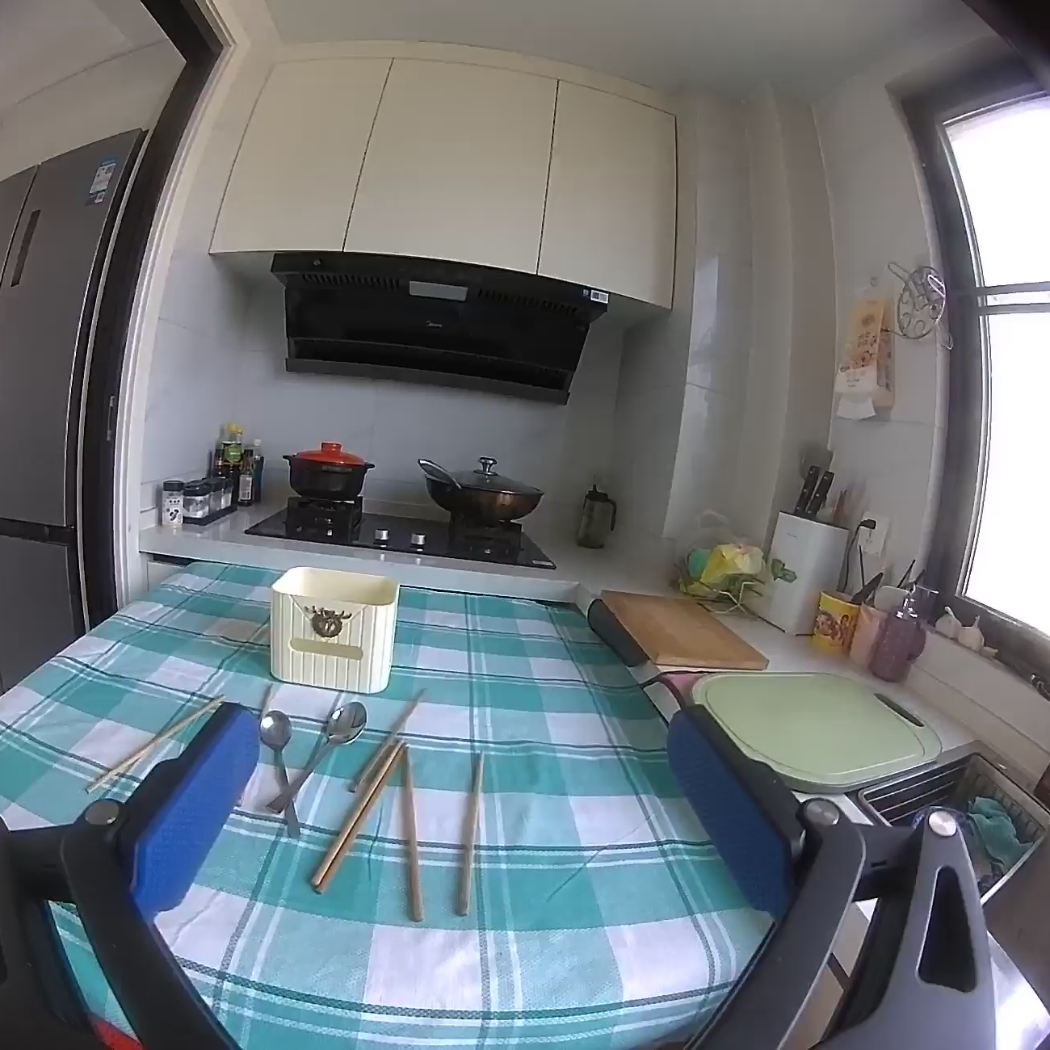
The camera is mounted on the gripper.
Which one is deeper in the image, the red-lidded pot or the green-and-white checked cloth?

The red-lidded pot is the more distant one.

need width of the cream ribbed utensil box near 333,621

Probably around 16.1 cm.

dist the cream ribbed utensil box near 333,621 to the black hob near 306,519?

~71.8 cm

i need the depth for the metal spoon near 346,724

I'd estimate 52.9 cm.

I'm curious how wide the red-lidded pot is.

20.2 cm or so.

